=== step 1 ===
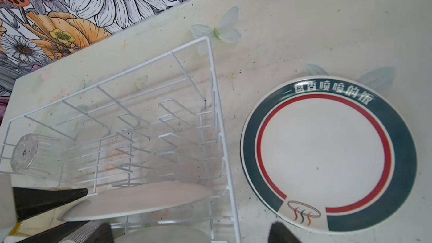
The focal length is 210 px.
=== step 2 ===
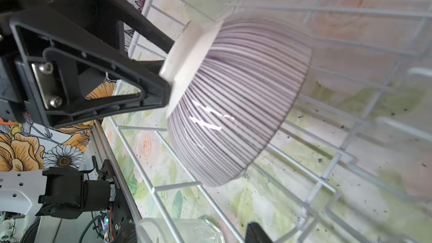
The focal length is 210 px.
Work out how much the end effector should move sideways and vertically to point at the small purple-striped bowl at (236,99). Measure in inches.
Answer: right by 0.8 in, up by 2.1 in
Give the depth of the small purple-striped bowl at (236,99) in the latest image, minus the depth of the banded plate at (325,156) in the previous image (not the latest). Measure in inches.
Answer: -6.5 in
